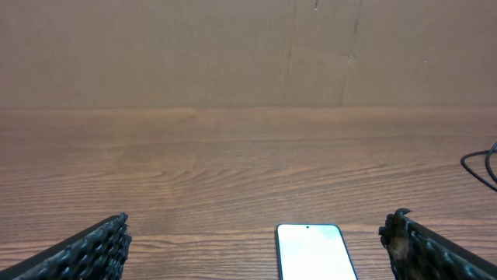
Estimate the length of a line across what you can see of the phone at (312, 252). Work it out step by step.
Actual span ≈ 7.7 cm
Endpoints: (277, 252), (348, 252)
Span in the image = 348 − 277 = 71 px
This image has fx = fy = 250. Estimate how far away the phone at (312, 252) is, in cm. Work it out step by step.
Distance from the camera = focal length × actual span / span in the image = 250 × 7.7 / 71 = 27.1 cm
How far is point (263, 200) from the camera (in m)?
0.344
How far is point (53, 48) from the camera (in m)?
0.523
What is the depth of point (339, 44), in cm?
57.7
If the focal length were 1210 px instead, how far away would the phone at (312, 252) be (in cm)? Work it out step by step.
Distance from the camera = focal length × actual span / span in the image = 1210 × 7.7 / 71 = 131.2 cm
